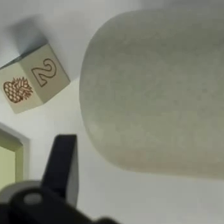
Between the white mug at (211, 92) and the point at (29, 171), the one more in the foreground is the white mug at (211, 92).
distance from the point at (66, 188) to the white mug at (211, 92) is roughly 68 millimetres
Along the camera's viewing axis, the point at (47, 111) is 332 millimetres out.
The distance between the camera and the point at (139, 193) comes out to 331 millimetres.
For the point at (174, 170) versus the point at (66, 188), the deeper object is the point at (174, 170).
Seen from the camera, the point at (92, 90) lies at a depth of 195 millimetres.
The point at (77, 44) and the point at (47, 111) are 67 millimetres apart.
